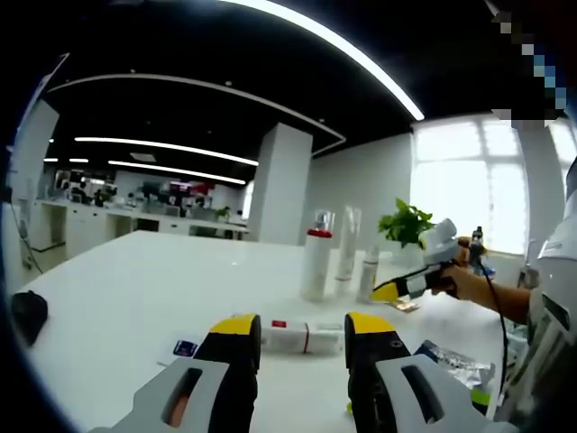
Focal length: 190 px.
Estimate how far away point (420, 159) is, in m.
2.170
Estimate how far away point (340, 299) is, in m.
0.357
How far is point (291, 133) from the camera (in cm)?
305.1
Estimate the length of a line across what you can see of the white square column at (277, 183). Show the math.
True span ≈ 92.5 cm
Endpoints: (254, 180), (306, 187)
Span in the image = √((306 - 254)² + (187 - 180)²) = 52 px
